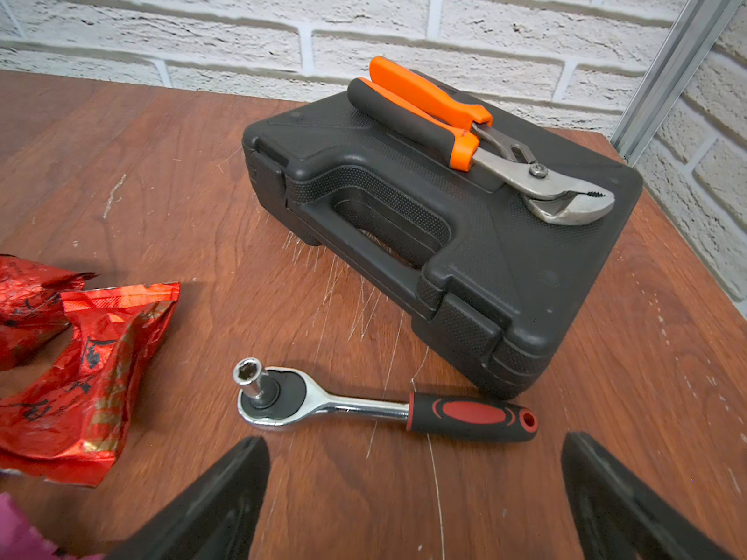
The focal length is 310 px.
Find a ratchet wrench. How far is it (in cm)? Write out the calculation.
Location: (280, 397)
Endpoints: (241, 390), (526, 440)
Apparent size = sqrt((526 - 241)**2 + (440 - 390)**2) = 289 px
Actual size ~ 13.1 cm
Depth = focal length * actual size / apparent size = 310 * 13.1 / 289 = 14.1 cm
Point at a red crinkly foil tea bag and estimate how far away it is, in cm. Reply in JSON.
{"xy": [53, 430], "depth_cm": 13.0}
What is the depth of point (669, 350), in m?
0.213
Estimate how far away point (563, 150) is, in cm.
22.5
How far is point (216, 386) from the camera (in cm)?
16.2
